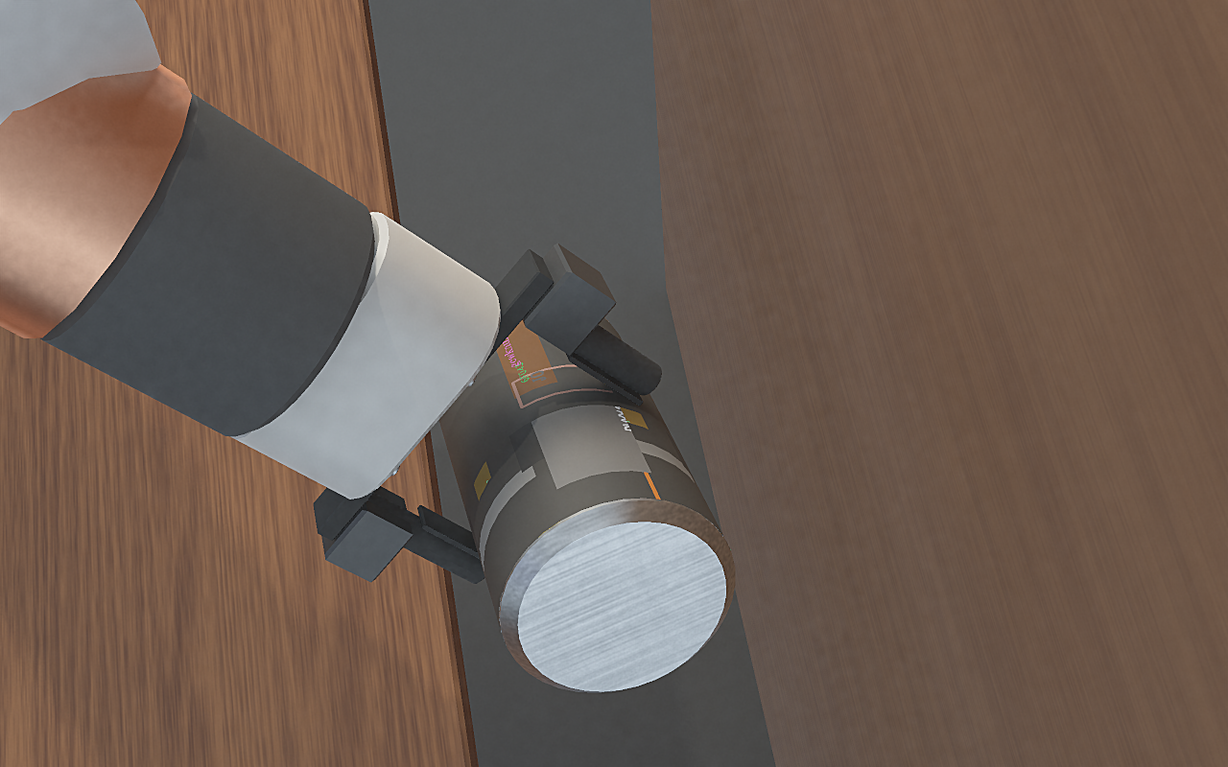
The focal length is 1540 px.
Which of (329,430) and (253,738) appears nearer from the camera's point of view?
(329,430)

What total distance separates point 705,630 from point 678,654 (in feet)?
0.034

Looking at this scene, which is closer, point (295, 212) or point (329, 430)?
point (295, 212)

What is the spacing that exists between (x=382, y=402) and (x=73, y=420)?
0.278m

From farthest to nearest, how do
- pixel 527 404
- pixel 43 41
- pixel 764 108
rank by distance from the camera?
pixel 764 108 → pixel 527 404 → pixel 43 41

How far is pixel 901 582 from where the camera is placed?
67.1 cm

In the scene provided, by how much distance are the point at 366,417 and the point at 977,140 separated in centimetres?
18.7

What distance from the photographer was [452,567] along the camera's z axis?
0.462m

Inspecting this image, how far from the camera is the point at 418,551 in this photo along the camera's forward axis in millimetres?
456

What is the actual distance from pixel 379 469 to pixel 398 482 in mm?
197

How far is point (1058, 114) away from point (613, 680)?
190 mm

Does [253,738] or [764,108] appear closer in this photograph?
[253,738]

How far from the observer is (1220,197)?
287mm

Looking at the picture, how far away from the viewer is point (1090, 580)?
1.340ft

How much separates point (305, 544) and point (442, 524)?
162 mm

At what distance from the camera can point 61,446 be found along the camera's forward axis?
0.628m

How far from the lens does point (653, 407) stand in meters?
0.460

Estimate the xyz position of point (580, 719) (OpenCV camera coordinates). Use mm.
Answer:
(-32, 329, 1503)

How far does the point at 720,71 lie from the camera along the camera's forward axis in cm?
93.6

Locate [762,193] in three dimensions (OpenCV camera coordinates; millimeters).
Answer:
(83, -107, 859)

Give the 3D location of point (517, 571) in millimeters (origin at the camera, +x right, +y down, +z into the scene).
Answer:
(-25, 49, 401)

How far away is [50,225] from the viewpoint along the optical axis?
0.342 metres

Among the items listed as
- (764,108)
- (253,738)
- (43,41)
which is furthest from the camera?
(764,108)
